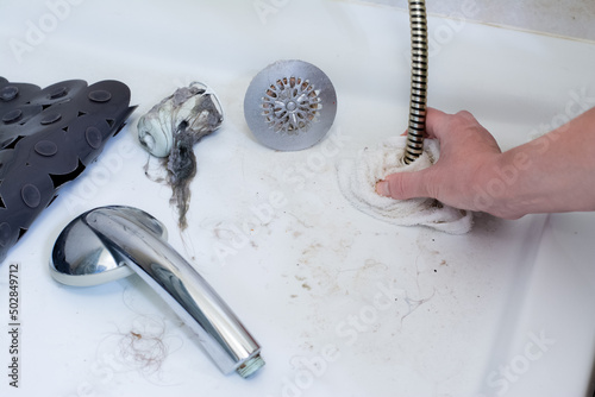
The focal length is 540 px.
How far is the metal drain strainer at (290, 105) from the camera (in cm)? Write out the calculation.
Edges: (243, 105), (337, 105)
Actual size ~ 10.0 cm
Size in pixels = 337 - 243 = 94 px
Depth = focal length * actual size / size in pixels = 540 * 10.0 / 94 = 57.4 cm
